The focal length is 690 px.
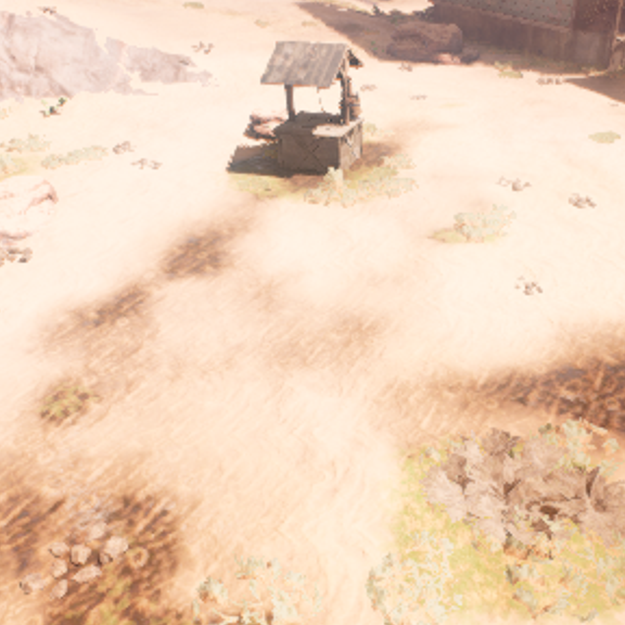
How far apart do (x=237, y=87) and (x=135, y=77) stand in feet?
9.67

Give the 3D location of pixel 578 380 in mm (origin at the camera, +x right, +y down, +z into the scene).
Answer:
(3209, 836, 8019)

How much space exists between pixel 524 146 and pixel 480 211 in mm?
3817

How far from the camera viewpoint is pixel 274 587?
231 inches

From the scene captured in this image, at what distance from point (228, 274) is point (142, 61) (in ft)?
41.2

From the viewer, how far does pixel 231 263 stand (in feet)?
37.8

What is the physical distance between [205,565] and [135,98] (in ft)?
55.3

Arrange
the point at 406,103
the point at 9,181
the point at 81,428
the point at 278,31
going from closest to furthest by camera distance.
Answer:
1. the point at 81,428
2. the point at 9,181
3. the point at 406,103
4. the point at 278,31

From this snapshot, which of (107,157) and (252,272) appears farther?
(107,157)

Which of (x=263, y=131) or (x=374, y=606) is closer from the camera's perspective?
(x=374, y=606)

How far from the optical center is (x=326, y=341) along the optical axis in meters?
9.30

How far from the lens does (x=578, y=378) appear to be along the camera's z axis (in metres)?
8.07

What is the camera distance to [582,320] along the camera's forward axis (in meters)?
9.19

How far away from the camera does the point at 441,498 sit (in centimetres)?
621

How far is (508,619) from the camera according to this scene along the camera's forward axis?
5415 mm

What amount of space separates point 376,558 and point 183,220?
8534mm

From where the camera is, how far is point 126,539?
6.61 m

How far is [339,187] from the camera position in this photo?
1381cm

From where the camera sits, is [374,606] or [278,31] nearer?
[374,606]

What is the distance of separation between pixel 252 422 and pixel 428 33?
19.4 metres

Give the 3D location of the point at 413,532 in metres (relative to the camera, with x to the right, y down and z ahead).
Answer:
(0.96, 2.08, 6.28)

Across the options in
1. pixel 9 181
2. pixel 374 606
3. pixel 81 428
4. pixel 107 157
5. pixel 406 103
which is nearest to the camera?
pixel 374 606

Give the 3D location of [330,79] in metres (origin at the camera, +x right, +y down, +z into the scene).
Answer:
(0.43, -4.35, 13.70)
